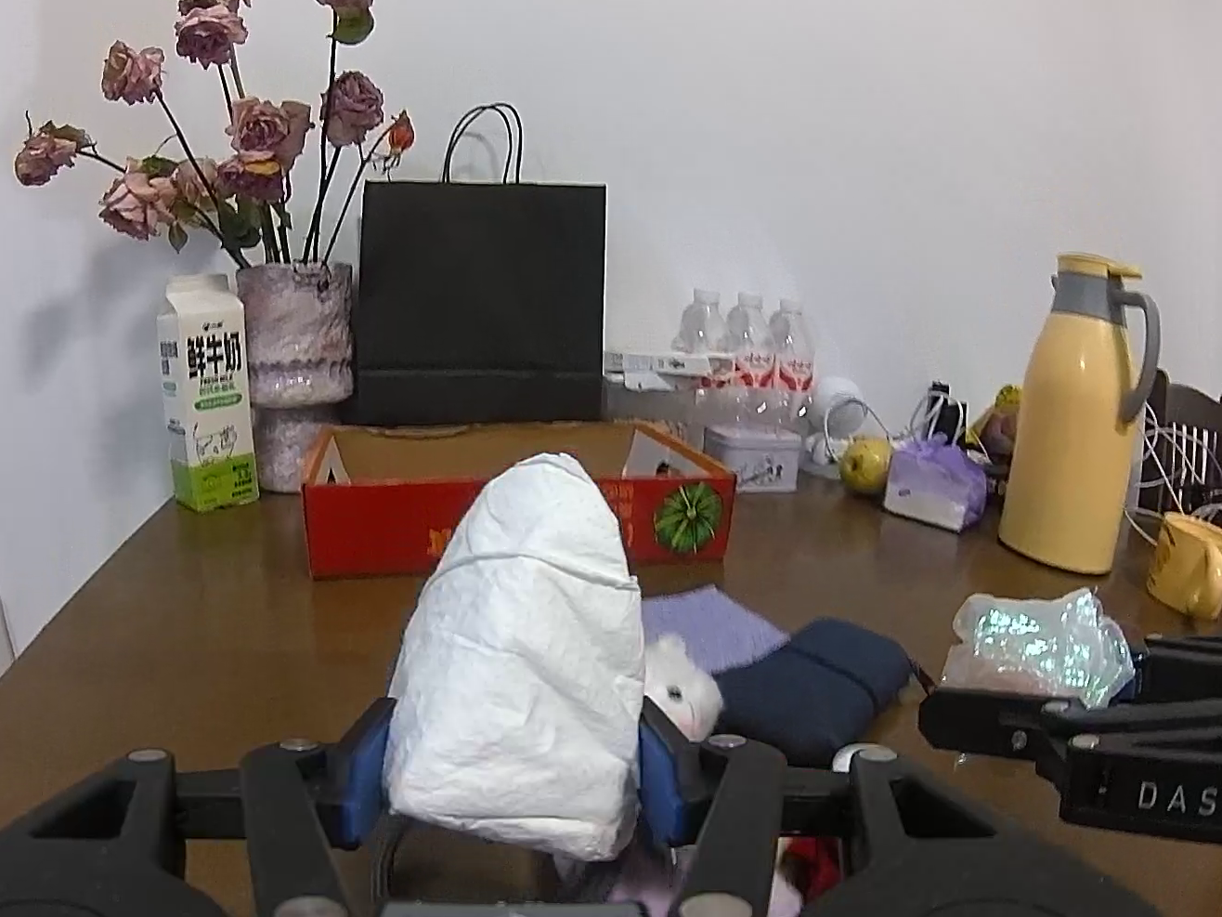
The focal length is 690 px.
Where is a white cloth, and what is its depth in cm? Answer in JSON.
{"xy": [515, 684], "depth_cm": 11.9}
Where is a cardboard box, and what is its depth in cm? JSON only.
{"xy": [386, 499], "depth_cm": 46.7}
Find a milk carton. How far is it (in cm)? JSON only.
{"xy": [201, 327], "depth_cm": 58.1}
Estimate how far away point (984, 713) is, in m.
0.156
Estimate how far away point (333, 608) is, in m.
0.442
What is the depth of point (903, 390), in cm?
87.4
